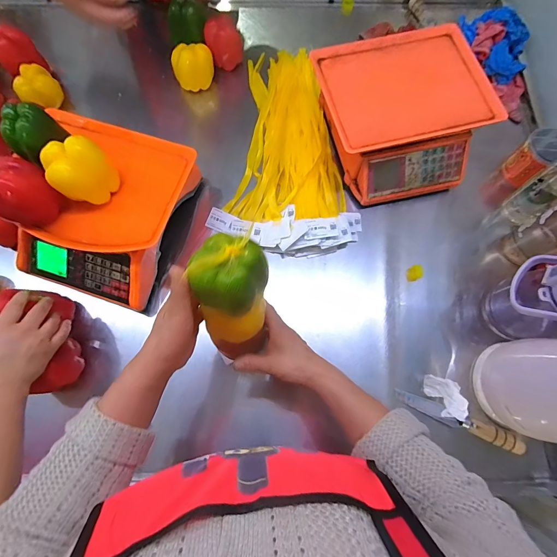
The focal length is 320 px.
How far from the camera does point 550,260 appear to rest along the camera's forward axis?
484mm

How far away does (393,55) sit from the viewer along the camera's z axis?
2.035 feet

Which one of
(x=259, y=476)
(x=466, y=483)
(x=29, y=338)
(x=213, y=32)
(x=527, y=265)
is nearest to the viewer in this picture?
(x=259, y=476)

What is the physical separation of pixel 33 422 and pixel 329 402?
53.9 cm

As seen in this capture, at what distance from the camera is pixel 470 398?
560 mm

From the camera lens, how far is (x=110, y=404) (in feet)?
1.105

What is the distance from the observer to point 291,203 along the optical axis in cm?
62.2

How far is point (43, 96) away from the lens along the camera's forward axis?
26.53 inches

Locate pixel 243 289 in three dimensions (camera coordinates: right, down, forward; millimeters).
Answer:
(-37, 12, 336)

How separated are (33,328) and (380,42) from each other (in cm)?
78.4

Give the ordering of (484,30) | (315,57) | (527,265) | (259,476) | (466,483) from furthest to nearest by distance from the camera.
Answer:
(484,30), (315,57), (527,265), (466,483), (259,476)

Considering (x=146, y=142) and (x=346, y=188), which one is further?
(x=346, y=188)

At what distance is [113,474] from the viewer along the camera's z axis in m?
0.332

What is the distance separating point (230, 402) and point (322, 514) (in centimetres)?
54.9

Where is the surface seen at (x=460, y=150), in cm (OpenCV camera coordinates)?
(34.7, -24.4, 60.8)

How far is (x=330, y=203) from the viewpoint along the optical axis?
636mm

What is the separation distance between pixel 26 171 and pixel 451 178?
0.731m

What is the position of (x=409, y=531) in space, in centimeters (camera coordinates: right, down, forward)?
(8.6, 16.6, 20.8)

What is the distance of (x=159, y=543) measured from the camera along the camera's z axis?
0.209 m

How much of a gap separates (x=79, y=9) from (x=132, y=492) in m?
0.705

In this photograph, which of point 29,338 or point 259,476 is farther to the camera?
point 29,338

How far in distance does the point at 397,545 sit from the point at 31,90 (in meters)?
0.925

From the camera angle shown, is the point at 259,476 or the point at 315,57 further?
the point at 315,57
